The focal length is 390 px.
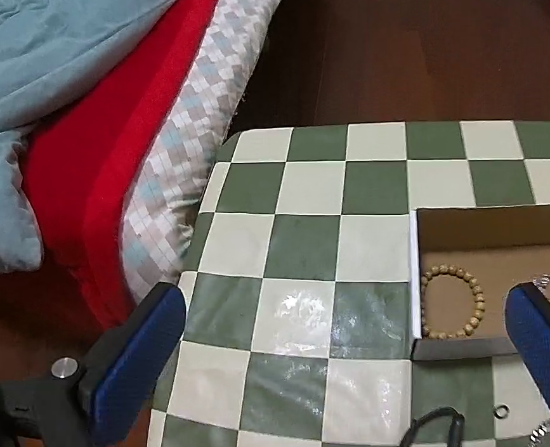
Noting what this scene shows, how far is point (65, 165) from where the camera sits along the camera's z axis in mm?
506

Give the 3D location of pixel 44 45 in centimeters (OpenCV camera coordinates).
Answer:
(-45.3, -30.6, 58.5)

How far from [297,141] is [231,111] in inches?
7.47

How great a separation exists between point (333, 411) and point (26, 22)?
877 mm

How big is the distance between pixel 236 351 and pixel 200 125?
35.0 centimetres

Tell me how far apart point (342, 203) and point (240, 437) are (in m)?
0.274

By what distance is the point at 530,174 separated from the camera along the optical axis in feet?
1.279

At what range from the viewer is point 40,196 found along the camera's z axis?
48.0 cm

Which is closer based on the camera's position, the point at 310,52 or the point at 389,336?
the point at 389,336

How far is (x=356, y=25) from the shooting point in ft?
4.729

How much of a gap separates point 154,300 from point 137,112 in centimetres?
51.6

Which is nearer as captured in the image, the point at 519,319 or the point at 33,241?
the point at 519,319

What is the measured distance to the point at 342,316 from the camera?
1.198 ft

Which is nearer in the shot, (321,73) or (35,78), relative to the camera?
(35,78)

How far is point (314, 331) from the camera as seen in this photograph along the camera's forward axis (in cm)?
36.3

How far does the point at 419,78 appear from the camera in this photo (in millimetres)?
1172

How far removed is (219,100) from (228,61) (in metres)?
0.106

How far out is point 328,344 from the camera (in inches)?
13.88

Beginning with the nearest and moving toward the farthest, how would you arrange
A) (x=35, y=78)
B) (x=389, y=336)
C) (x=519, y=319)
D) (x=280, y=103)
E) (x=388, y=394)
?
(x=519, y=319)
(x=388, y=394)
(x=389, y=336)
(x=35, y=78)
(x=280, y=103)

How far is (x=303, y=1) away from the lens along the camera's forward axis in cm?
165.8

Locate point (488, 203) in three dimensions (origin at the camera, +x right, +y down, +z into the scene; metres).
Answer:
(0.236, -0.018, 0.387)

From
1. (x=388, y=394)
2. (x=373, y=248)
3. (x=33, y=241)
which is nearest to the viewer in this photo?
(x=388, y=394)

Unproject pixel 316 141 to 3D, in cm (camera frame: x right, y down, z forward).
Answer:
(5.3, -10.7, 49.8)
